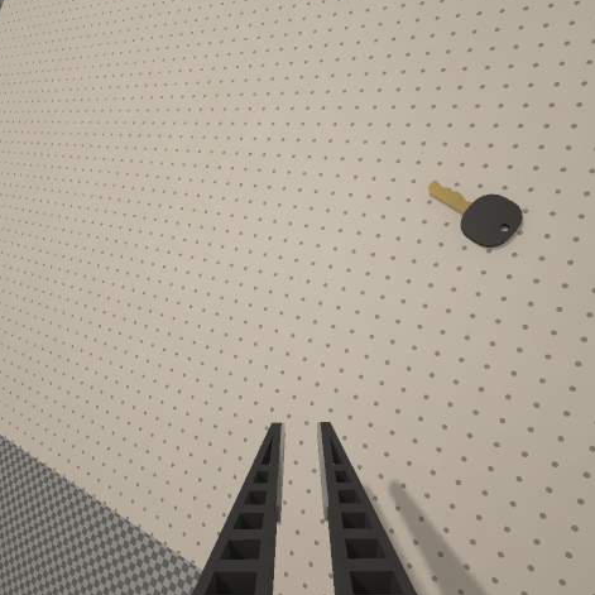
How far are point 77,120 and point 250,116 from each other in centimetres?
19.1

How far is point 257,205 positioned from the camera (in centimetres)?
23.1

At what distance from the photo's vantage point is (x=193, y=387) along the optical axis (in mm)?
220

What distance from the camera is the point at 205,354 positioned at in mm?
222

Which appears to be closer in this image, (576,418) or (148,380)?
(576,418)

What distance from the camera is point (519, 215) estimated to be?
0.169 m

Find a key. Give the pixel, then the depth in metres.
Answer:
[481, 215], 0.176 metres

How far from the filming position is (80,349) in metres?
0.264

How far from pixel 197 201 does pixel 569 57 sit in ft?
0.747

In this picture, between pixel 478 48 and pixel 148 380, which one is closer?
pixel 478 48

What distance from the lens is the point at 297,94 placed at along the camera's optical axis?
237mm

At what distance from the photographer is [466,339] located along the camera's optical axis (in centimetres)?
16.9

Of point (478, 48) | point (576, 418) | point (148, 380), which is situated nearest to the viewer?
point (576, 418)

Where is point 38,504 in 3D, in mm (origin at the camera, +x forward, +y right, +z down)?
(1262, -1009, 807)

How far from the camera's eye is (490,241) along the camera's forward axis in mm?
171

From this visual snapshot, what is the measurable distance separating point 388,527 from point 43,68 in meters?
0.509

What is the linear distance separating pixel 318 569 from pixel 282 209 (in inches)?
8.15

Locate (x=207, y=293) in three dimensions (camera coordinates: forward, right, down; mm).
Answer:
(231, -62, -2)
